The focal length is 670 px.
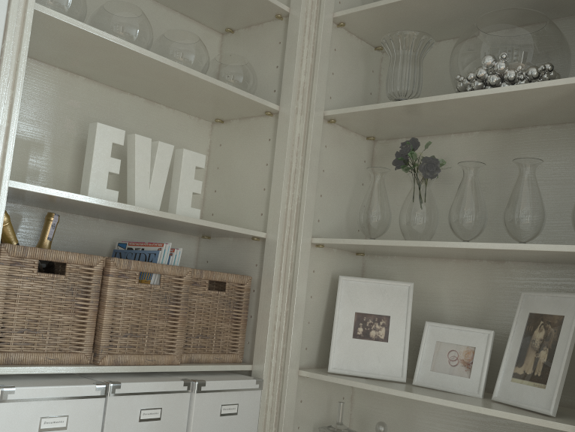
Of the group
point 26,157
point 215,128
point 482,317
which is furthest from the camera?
point 215,128

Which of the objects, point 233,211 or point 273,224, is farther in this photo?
point 233,211

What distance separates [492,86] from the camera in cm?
183

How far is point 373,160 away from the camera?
2.39m

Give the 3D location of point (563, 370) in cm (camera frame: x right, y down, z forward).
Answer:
(66, 37, 164)

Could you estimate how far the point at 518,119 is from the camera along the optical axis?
1980 mm

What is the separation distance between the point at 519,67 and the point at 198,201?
1.10m

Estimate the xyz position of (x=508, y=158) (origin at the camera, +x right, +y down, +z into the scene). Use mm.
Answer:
(673, -176, 2075)

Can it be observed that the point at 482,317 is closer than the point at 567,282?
No

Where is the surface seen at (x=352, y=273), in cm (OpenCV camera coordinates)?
(22, 20, 229)

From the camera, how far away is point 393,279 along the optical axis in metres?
2.26

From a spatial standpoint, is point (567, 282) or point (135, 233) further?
point (135, 233)

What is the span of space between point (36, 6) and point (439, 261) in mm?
1400

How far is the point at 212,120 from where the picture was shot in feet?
7.63

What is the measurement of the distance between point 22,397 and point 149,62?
2.98 feet

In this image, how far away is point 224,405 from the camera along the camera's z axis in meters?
1.83

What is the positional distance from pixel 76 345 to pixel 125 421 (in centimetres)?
22

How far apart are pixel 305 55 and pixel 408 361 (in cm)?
104

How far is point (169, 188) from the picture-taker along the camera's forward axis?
86.8 inches

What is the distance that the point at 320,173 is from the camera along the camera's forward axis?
216 cm

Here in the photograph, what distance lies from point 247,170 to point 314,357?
25.4 inches

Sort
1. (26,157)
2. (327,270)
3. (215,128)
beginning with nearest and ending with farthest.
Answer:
(26,157)
(327,270)
(215,128)

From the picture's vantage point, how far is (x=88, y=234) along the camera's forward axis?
6.46ft
